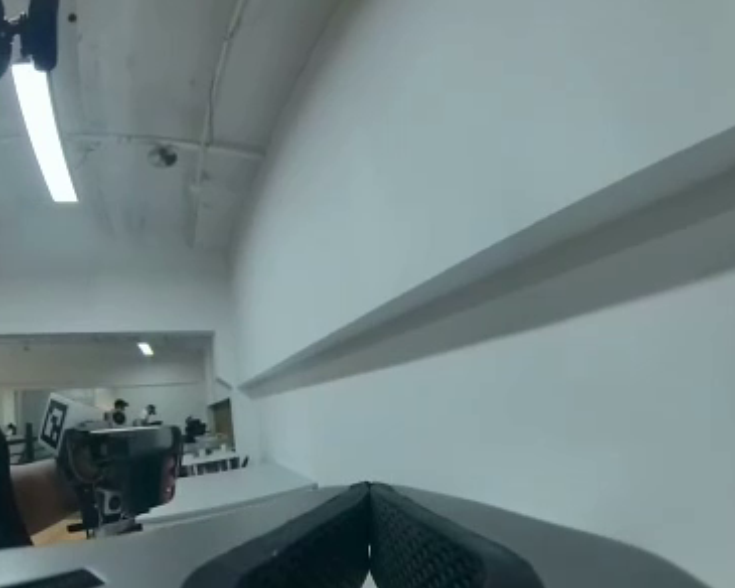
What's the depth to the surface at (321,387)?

Depth: 166.9 centimetres.

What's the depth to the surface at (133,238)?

Depth: 321.3 centimetres.

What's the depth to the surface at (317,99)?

Depth: 152.2 centimetres.

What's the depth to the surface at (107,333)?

Depth: 279.0 centimetres.

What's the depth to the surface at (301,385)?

Depth: 195.0 centimetres.

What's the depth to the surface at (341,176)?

Depth: 121.7 centimetres.

